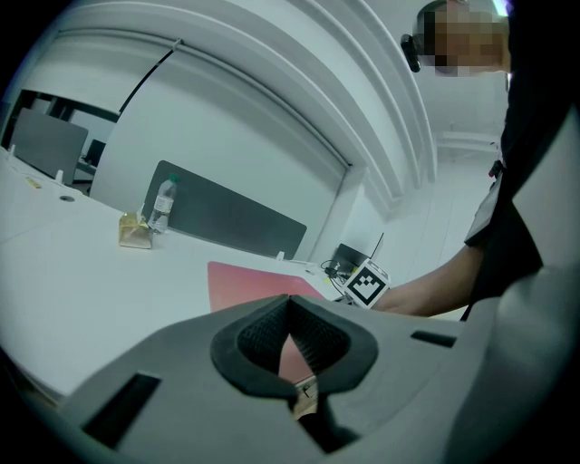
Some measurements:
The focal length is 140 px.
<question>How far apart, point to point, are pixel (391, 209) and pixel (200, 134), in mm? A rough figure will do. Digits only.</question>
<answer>2356</answer>
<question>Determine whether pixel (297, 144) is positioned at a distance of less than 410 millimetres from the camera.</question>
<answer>No.</answer>
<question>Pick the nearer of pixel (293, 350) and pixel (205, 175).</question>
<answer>pixel (293, 350)</answer>
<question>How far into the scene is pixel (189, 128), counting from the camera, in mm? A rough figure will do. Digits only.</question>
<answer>560</answer>
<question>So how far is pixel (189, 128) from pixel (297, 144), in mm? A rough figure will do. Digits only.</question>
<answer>741</answer>
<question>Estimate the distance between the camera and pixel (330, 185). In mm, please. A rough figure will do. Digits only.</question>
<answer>1239</answer>
